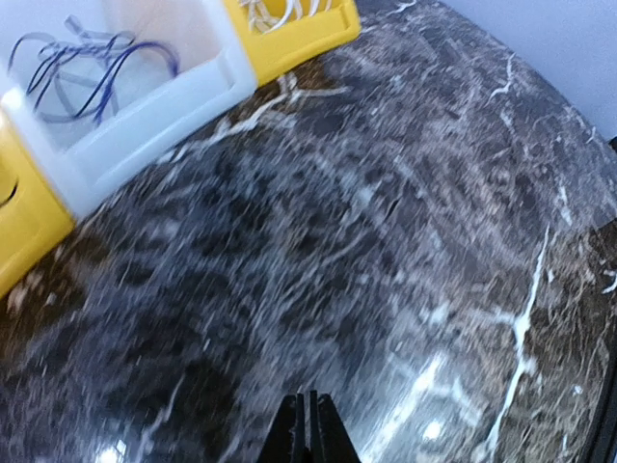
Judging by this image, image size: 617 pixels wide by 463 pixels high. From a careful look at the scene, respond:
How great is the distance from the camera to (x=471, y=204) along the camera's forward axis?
0.207 m

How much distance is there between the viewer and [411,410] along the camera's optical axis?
0.461ft

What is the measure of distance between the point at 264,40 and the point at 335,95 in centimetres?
7.4

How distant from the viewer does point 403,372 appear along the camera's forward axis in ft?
0.487

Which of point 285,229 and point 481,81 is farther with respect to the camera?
point 481,81

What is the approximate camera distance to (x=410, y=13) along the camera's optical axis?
338 mm

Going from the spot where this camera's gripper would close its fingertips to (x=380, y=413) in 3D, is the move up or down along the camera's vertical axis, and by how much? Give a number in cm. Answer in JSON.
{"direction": "down", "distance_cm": 3.1}

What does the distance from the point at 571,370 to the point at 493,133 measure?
0.207 metres

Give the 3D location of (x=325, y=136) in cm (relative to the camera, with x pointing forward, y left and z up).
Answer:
(20.6, -1.6, 6.2)

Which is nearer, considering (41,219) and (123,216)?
(41,219)

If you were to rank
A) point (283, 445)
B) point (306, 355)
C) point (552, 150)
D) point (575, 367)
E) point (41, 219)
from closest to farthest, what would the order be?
point (283, 445)
point (41, 219)
point (306, 355)
point (575, 367)
point (552, 150)

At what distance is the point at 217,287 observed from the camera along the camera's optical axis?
0.495 ft

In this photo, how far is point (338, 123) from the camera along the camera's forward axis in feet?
0.701

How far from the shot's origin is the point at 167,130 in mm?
146

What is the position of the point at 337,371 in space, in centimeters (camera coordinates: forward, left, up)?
(14.4, -1.7, -6.4)

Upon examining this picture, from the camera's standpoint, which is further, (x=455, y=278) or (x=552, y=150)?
(x=552, y=150)

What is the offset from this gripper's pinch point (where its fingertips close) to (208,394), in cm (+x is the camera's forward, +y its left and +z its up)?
(3.6, 4.2, -1.6)

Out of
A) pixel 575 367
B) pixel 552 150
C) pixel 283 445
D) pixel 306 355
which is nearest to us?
pixel 283 445

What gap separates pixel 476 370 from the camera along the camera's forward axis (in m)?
0.155

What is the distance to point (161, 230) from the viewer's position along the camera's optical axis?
0.158 meters

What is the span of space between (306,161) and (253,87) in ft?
0.177

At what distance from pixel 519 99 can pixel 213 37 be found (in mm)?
335

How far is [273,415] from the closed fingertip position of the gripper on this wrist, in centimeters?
4.8

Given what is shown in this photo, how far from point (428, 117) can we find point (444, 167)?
5.1 cm

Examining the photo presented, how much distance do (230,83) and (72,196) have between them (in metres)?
0.099

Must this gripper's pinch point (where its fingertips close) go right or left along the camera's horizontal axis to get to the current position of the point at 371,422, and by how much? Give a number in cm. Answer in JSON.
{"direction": "right", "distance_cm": 3.1}

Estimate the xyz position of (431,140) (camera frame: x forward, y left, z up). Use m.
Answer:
(0.227, -0.098, 0.069)
